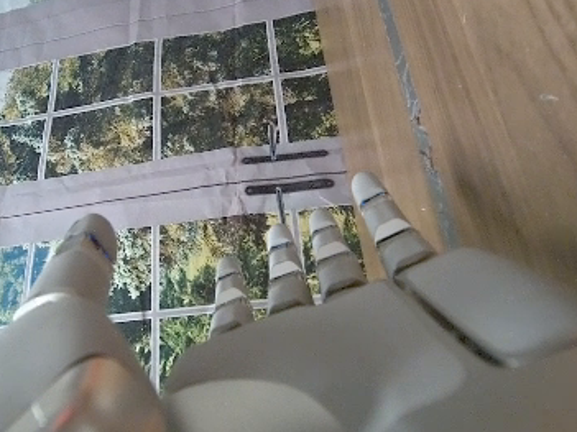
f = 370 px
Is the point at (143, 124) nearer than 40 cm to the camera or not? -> nope
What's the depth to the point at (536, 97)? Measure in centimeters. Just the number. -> 14.9
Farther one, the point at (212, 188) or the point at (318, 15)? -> point at (318, 15)
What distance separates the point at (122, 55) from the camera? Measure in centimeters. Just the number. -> 61.5
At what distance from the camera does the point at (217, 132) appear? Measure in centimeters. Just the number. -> 55.6
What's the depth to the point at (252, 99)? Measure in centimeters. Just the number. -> 57.9
